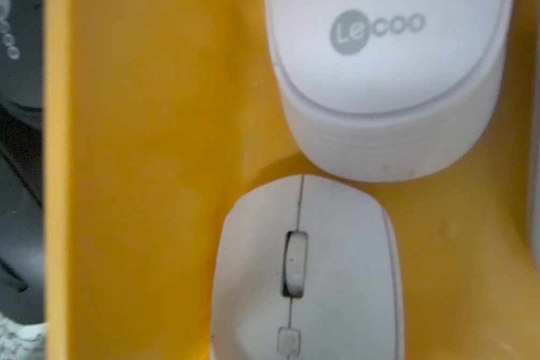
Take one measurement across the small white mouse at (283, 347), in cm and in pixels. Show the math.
Real size ≈ 5.1 cm
Edge pixels: (210, 347), (404, 347)
Apparent size = 404 - 210 = 194 px
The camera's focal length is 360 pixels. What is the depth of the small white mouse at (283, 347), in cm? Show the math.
Distance from the camera = focal length × real size / apparent size = 360 × 5.1 / 194 = 9.5 cm
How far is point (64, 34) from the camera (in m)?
0.065
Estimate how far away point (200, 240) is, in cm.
11.0
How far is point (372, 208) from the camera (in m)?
0.098
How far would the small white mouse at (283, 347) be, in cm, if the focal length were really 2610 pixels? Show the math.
Distance from the camera = focal length × real size / apparent size = 2610 × 5.1 / 194 = 68.6 cm
